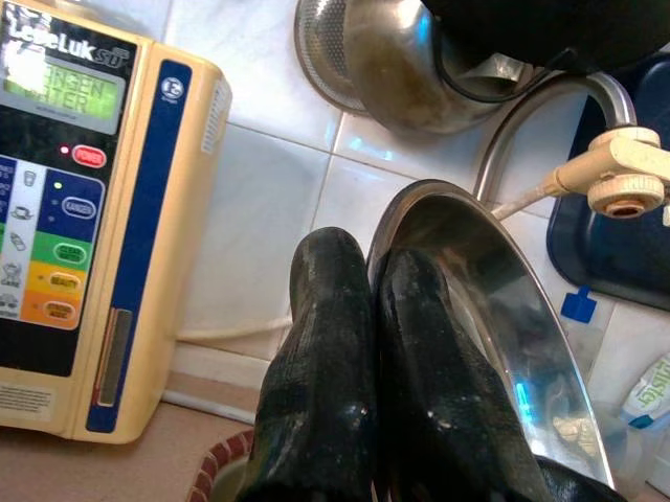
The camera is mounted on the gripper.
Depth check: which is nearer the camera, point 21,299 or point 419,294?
Point 419,294.
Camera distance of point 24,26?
Roughly 24.0 centimeters.
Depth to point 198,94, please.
Roughly 26.4 centimeters.
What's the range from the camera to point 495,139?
Roughly 44.7 centimeters.
